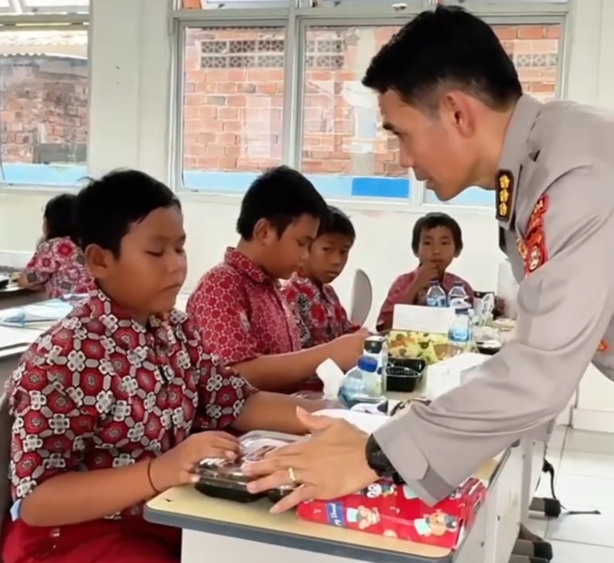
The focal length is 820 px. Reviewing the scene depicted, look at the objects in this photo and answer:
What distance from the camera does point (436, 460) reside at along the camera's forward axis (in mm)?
1059

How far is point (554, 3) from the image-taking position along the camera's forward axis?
14.6ft

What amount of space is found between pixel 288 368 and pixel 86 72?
392 cm

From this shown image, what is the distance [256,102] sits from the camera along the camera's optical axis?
5.07 metres

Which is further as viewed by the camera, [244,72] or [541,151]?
[244,72]

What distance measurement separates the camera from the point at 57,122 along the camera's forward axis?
5.50 m

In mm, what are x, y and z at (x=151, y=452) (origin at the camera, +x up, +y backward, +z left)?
(-292, -1398, 266)

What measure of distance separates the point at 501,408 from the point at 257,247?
1.21 meters

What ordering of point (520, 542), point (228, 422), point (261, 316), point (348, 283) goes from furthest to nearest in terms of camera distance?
point (348, 283), point (520, 542), point (261, 316), point (228, 422)

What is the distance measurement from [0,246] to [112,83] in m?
1.33

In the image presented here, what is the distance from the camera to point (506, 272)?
4.02 m

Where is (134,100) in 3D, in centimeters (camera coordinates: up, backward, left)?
(112, -508, 107)

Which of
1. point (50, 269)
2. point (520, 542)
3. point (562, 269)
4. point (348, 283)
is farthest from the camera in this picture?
point (348, 283)

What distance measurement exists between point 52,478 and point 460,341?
1530 millimetres

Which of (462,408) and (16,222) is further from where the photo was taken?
(16,222)

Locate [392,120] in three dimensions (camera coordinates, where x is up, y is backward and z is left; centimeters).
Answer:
(24, -122, -13)

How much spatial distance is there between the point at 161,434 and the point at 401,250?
3440 millimetres

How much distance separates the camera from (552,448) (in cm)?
396

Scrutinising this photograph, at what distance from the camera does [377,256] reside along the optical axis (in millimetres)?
4781

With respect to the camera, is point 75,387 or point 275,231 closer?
point 75,387

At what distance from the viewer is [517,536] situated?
261 cm

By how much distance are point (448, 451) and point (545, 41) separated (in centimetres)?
395

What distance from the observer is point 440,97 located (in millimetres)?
1171
